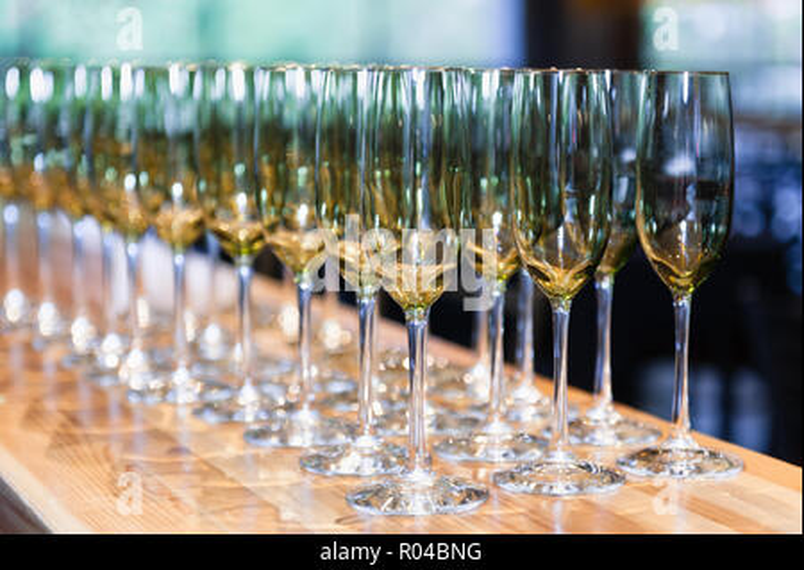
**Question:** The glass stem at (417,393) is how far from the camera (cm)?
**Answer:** Its depth is about 103.9 cm.

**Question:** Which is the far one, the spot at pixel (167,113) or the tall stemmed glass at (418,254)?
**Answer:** I'd go with the spot at pixel (167,113).

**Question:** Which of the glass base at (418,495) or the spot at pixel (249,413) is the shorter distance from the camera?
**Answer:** The closer one is the glass base at (418,495).

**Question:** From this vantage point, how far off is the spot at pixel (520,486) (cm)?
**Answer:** The camera is 106.2 cm from the spot at pixel (520,486).

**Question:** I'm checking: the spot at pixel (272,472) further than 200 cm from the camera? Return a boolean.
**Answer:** False

